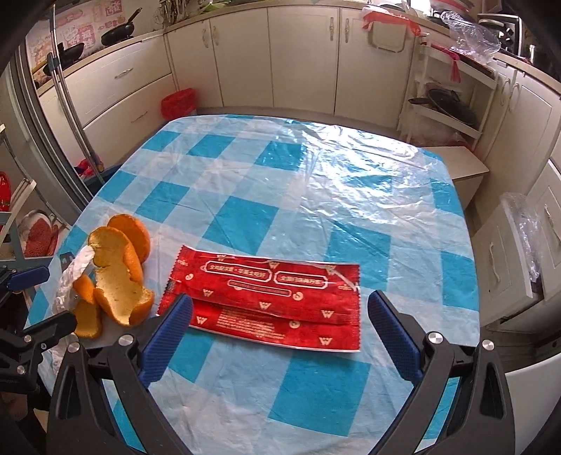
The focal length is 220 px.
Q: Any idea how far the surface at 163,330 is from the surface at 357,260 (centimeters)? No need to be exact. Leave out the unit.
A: 15
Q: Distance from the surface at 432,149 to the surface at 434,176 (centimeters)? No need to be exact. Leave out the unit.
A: 52
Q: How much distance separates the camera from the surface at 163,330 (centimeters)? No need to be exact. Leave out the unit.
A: 8
